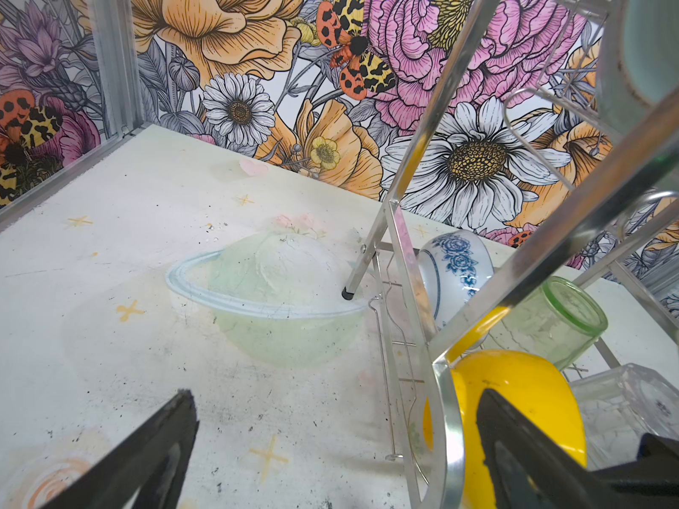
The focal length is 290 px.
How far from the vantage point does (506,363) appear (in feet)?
0.648

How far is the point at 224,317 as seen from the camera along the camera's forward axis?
0.311 meters

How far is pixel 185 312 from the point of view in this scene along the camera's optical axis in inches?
11.82

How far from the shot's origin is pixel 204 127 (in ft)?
1.758

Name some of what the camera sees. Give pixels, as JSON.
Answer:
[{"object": "clear glass", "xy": [637, 409]}]

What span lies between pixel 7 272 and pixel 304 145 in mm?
427

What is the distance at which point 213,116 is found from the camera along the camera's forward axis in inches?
20.50

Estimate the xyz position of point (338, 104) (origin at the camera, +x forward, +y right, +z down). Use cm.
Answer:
(49.4, -0.3, -24.6)

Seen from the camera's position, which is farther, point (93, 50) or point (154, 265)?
point (93, 50)

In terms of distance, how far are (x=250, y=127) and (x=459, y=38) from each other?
423mm

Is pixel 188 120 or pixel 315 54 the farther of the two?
pixel 188 120

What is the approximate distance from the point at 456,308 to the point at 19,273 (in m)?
0.411

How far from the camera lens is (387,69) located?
456 mm

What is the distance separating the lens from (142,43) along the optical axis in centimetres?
45.3

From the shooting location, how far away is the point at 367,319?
0.372 m

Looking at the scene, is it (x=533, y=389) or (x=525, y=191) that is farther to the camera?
(x=525, y=191)

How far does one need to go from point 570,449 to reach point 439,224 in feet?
1.571

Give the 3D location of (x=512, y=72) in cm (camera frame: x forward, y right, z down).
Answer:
(44.8, 27.5, -27.0)
